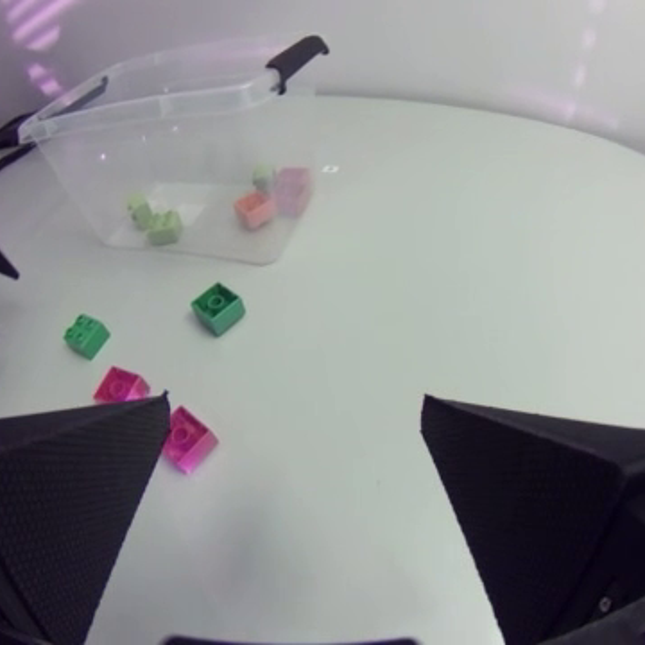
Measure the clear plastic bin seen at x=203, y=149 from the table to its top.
7.1 in
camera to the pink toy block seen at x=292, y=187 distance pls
14.7 in
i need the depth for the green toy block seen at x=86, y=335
12.9 in
